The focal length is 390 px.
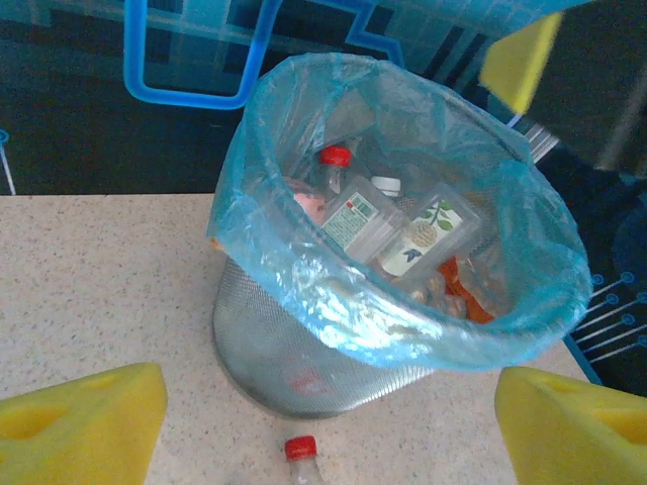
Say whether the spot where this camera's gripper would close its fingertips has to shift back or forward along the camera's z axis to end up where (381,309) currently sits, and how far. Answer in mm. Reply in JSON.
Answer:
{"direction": "forward", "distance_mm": 101}

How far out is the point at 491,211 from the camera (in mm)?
340

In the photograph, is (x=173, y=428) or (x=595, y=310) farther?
(x=595, y=310)

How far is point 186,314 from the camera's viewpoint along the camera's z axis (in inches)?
17.32

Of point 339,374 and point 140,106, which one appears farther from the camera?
point 140,106

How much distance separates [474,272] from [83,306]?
0.380 meters

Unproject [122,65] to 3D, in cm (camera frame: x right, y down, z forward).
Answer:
(-18.9, -16.7, 36.8)

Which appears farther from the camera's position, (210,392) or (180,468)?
(210,392)

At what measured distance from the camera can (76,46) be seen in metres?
0.341

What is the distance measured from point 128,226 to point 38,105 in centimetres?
15.6

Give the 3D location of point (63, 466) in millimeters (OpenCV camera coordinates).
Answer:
(-41, 35, 61)

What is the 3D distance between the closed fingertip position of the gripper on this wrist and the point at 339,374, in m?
0.215

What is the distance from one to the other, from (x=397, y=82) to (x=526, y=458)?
324 millimetres

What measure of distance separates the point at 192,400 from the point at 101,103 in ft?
1.023

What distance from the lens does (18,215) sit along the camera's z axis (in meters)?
0.429

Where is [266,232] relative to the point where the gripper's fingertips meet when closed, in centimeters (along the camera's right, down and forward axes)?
(-3.0, -3.9, 10.8)

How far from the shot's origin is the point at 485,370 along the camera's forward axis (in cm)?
22.1

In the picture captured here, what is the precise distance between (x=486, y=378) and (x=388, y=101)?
0.416 m

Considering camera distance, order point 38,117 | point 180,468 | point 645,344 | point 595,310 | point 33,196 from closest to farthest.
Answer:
1. point 180,468
2. point 38,117
3. point 33,196
4. point 645,344
5. point 595,310

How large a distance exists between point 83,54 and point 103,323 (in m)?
0.258

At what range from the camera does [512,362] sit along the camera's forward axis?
22.0cm

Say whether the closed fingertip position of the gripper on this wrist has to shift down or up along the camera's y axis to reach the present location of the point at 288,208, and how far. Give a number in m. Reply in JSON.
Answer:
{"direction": "up", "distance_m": 0.051}

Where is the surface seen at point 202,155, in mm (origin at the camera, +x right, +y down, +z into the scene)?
(-151, -109, 492)

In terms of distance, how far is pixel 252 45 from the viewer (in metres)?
0.398

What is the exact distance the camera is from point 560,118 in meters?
0.142

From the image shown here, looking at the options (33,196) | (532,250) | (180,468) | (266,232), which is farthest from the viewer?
(33,196)

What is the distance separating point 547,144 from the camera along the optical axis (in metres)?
0.700
